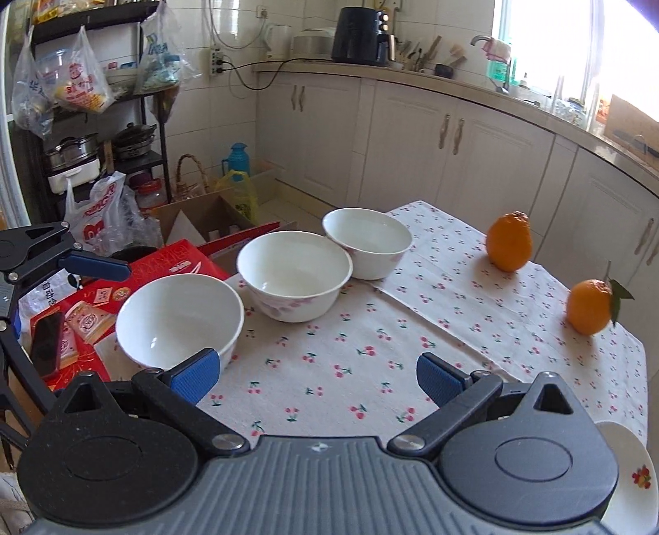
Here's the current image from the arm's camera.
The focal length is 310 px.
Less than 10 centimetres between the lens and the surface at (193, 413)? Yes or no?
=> Yes
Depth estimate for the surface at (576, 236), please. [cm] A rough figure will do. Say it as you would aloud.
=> Seventy-five centimetres
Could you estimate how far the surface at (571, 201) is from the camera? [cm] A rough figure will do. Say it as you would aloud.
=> Seventy-three centimetres
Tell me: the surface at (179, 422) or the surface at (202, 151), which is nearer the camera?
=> The surface at (179, 422)
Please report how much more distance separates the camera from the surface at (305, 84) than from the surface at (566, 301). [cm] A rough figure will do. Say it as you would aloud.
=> Ninety-six centimetres
